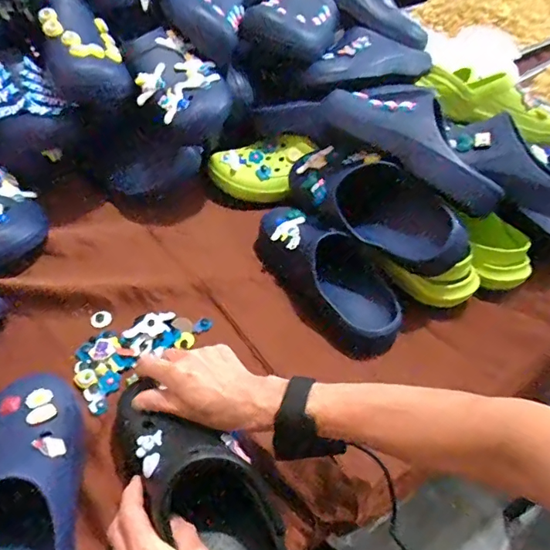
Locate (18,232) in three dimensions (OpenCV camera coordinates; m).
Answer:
(-0.344, -0.056, 0.641)

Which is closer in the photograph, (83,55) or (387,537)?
(83,55)

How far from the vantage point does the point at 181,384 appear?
0.448 metres

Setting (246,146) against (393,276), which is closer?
(393,276)

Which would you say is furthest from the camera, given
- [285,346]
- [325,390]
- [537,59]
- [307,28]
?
[537,59]

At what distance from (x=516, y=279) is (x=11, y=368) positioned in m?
0.653

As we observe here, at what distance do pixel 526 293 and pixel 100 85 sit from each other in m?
0.660

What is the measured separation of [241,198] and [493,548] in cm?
90.3

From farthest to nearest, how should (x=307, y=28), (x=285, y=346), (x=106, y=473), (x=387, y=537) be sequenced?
(x=387, y=537), (x=307, y=28), (x=285, y=346), (x=106, y=473)

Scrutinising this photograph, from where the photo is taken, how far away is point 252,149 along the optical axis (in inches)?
31.65

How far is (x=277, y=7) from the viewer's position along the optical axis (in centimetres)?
75.4

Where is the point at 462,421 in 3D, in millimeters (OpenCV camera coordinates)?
(141, 111, 361)

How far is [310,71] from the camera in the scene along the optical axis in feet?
2.640

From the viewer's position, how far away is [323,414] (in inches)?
15.59

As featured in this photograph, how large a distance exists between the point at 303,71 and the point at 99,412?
0.612m

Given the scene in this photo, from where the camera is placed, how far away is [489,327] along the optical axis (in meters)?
0.694

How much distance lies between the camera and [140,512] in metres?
0.390

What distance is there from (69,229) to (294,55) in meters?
0.450

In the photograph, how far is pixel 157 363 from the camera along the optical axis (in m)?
0.456

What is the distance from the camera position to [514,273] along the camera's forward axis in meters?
0.652

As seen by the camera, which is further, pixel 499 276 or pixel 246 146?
pixel 246 146

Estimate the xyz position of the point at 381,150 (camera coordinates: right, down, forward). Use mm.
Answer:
(143, -168, 643)

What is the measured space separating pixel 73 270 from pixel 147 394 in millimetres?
284
